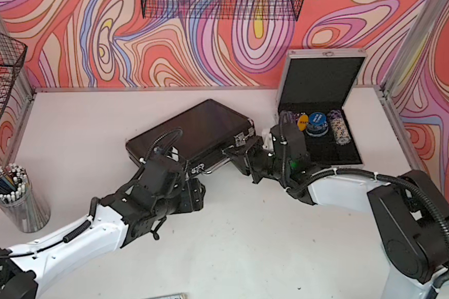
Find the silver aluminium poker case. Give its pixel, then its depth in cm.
(318, 85), 105.4 cm
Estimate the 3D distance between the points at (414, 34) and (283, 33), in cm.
37.4
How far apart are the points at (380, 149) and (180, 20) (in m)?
0.686
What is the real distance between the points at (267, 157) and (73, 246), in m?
0.468
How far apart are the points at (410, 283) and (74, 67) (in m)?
1.030
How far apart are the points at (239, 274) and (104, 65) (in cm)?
73.2
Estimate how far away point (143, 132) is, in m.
0.929
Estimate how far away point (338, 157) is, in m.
1.019
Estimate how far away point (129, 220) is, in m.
0.594
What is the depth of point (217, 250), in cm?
89.0
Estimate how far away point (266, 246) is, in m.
0.902
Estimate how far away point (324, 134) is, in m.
1.073
